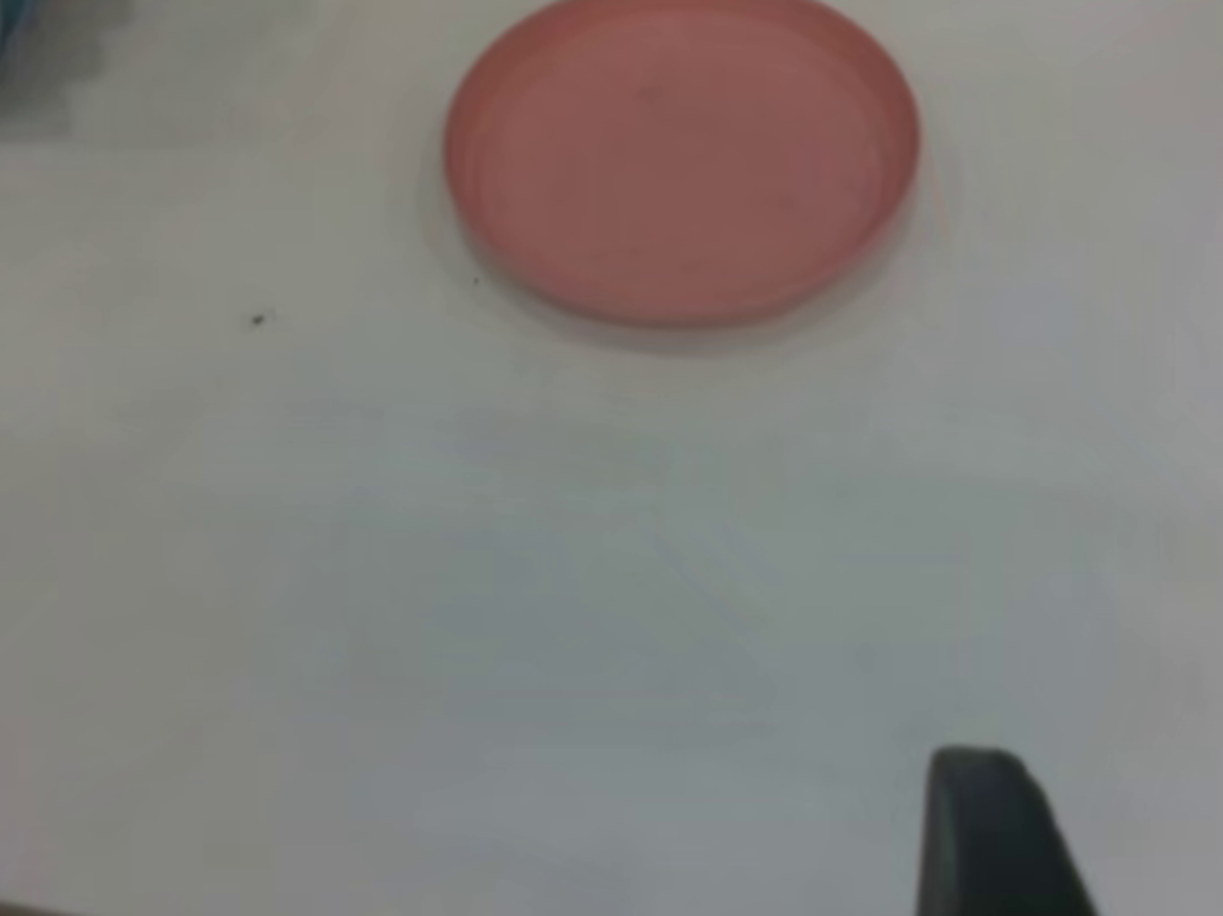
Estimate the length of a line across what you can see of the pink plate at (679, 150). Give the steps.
Physical size ≈ 20.0 cm
Edge pixels: (446, 151), (916, 151)
Size in pixels = 916 - 446 = 470 px
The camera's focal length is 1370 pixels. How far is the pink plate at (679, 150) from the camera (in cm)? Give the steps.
Depth = focal length × physical size / size in pixels = 1370 × 20.0 / 470 = 58.3 cm
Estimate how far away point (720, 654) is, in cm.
47.1
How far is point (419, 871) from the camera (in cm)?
43.6
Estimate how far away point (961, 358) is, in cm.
53.6
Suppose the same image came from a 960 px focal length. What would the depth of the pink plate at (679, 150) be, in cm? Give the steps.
Depth = focal length × physical size / size in pixels = 960 × 20.0 / 470 = 40.9 cm
